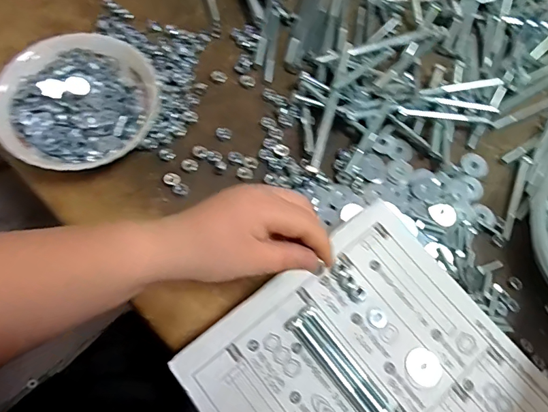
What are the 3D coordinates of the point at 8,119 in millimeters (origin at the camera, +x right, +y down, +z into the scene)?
(-248, -80, 413)

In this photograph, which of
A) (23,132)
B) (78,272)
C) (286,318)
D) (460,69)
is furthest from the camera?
(460,69)

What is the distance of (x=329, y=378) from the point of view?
0.342 metres

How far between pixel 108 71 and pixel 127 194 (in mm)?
131

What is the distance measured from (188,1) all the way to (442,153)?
35.3 cm

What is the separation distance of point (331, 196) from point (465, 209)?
0.142m

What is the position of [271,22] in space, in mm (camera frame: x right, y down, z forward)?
(-2, -219, 517)

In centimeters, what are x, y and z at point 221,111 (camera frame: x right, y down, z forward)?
(-5.7, -10.4, 47.6)

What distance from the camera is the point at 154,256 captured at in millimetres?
268

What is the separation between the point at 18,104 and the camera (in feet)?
1.378

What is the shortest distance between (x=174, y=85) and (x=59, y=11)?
0.186 m

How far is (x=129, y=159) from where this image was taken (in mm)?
447

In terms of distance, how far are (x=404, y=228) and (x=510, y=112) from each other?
20.9 centimetres

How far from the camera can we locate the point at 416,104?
46.7cm

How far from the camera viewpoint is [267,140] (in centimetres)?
45.8

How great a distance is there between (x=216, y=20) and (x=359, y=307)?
37.3 centimetres

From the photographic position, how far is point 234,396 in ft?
1.095

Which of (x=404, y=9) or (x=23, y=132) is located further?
(x=404, y=9)

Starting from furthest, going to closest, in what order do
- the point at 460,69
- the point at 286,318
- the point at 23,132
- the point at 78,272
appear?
the point at 460,69, the point at 23,132, the point at 286,318, the point at 78,272

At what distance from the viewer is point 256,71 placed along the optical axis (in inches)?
19.33

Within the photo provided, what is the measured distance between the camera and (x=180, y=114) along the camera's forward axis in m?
0.463

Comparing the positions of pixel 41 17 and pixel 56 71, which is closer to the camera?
pixel 56 71

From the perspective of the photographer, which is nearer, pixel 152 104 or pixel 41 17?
pixel 152 104
